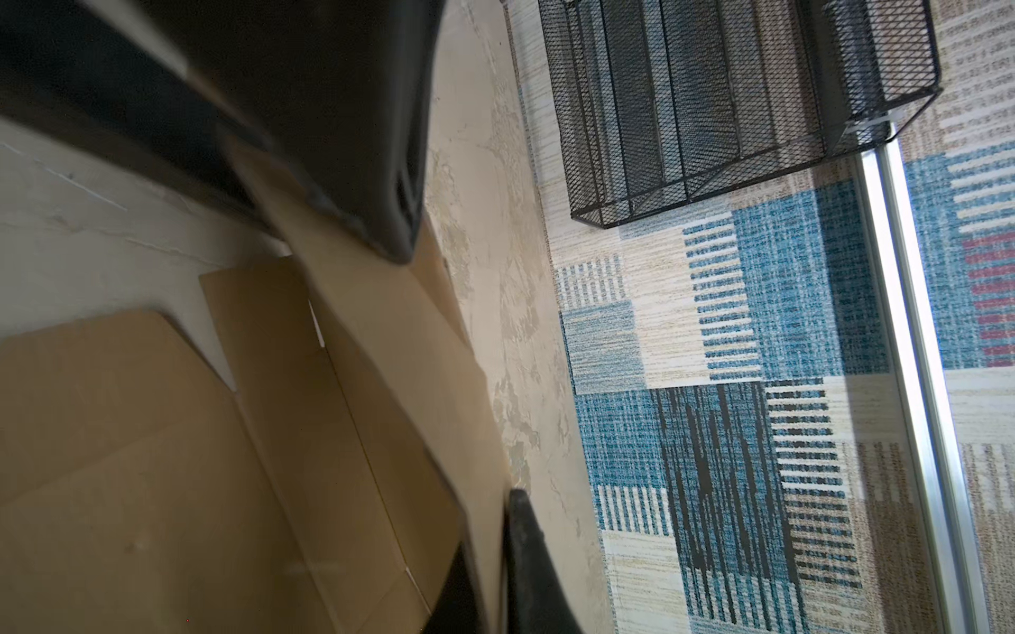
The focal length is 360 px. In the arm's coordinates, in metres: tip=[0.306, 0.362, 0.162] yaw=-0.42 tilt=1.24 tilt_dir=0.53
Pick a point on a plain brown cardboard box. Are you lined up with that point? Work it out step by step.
Plain brown cardboard box: pixel (283, 505)
Going straight down, the gripper lands at: (232, 498)
Error right in the picture ≈ 0.024 m
Error up in the picture ≈ -0.003 m
Picture right, in the arm's axes = (cos(yaw), sin(yaw)) = (cos(-0.42), sin(-0.42)) = (0.913, -0.408)
Picture up, in the arm's axes = (-sin(yaw), cos(yaw)) = (0.408, 0.913)
Move = error right × picture right + error up × picture up = 0.024 × (0.913, -0.408) + (-0.003) × (0.408, 0.913) = (0.021, -0.013) m
Target = tip + move = (0.306, 0.362) + (0.021, -0.013) = (0.327, 0.349) m
Length of the move = √(0.021² + (-0.013)²) = 0.025 m
Lined up (within 0.02 m)? 0.025 ≥ 0.02, so no
